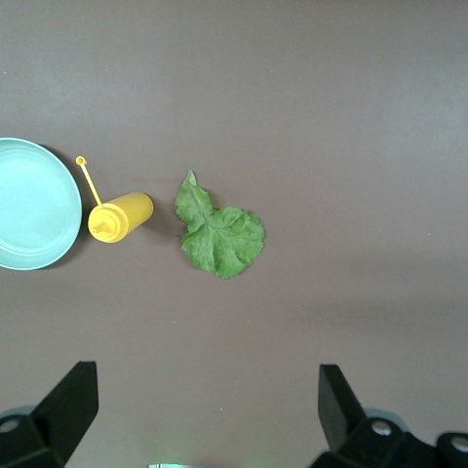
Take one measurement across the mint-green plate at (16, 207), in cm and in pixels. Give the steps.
Physical size ≈ 19.7 cm
Opposite edges: (15, 138), (15, 269)
Apparent size = 269 − 138 = 131 px
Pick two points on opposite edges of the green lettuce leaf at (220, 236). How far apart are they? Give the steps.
Physical size ≈ 14.3 cm
Opposite edges: (176, 206), (253, 260)
Apparent size = √((253 − 176)² + (260 − 206)²) = 94 px
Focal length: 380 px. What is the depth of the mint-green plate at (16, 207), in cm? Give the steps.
Depth = focal length × physical size ÷ apparent size = 380 × 19.7 ÷ 131 = 57.1 cm
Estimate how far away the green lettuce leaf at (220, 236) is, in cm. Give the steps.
Depth = focal length × physical size ÷ apparent size = 380 × 14.3 ÷ 94 = 57.8 cm
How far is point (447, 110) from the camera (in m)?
0.540
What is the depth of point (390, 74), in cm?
53.1
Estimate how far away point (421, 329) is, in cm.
60.8
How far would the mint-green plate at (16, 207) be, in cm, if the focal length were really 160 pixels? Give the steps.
Depth = focal length × physical size ÷ apparent size = 160 × 19.7 ÷ 131 = 24.1 cm
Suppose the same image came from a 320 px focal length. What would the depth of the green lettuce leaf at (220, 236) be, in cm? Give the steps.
Depth = focal length × physical size ÷ apparent size = 320 × 14.3 ÷ 94 = 48.7 cm
